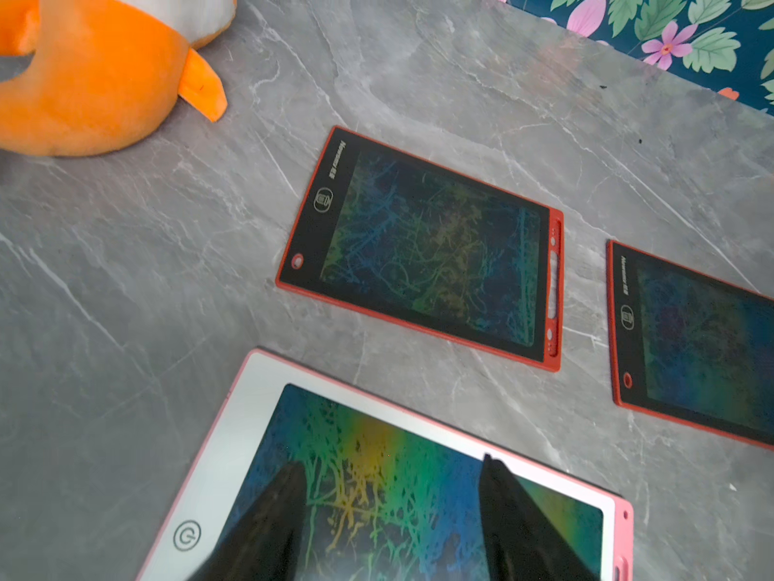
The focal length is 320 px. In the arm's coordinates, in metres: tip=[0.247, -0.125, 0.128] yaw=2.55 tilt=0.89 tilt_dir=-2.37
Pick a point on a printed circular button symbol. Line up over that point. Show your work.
Printed circular button symbol: pixel (186, 535)
Going straight down, the gripper lands at: (359, 453)
Offset right in the image ≈ -0.088 m
Offset up in the image ≈ -0.036 m
Image right, in the arm's axes = (cos(yaw), sin(yaw)) = (cos(2.55), sin(2.55)) = (-0.830, 0.558)
Image up, in the arm's axes = (-sin(yaw), cos(yaw)) = (-0.558, -0.830)
Move = offset right × image right + offset up × image up = -0.088 × (-0.830, 0.558) + (-0.036) × (-0.558, -0.830) = (0.093, -0.019) m
Goal = tip + move = (0.247, -0.125) + (0.093, -0.019) = (0.340, -0.144) m
Distance to move = √(0.093² + (-0.019)²) = 0.095 m
Already lined up (within 0.02 m)? 0.095 ≥ 0.02, so no
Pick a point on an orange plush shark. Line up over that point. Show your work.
Orange plush shark: pixel (116, 61)
Going straight down, the gripper lands at: (359, 453)
Offset right in the image ≈ -0.167 m
Offset up in the image ≈ 0.211 m
Image right, in the arm's axes = (cos(yaw), sin(yaw)) = (cos(2.55), sin(2.55)) = (-0.830, 0.558)
Image up, in the arm's axes = (-sin(yaw), cos(yaw)) = (-0.558, -0.830)
Move = offset right × image right + offset up × image up = -0.167 × (-0.830, 0.558) + 0.211 × (-0.558, -0.830) = (0.021, -0.268) m
Goal = tip + move = (0.247, -0.125) + (0.021, -0.268) = (0.268, -0.393) m
Distance to move = √(0.021² + (-0.268)²) = 0.269 m
Already lined up (within 0.02 m)? 0.269 ≥ 0.02, so no
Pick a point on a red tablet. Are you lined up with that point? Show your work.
Red tablet: pixel (419, 247)
Going straight down, the gripper lands at: (359, 453)
Offset right in the image ≈ 0.041 m
Offset up in the image ≈ 0.138 m
Image right, in the arm's axes = (cos(yaw), sin(yaw)) = (cos(2.55), sin(2.55)) = (-0.830, 0.558)
Image up, in the arm's axes = (-sin(yaw), cos(yaw)) = (-0.558, -0.830)
Move = offset right × image right + offset up × image up = 0.041 × (-0.830, 0.558) + 0.138 × (-0.558, -0.830) = (-0.111, -0.092) m
Goal = tip + move = (0.247, -0.125) + (-0.111, -0.092) = (0.136, -0.217) m
Distance to move = √((-0.111)² + (-0.092)²) = 0.144 m
Lined up (within 0.02 m)? 0.144 ≥ 0.02, so no
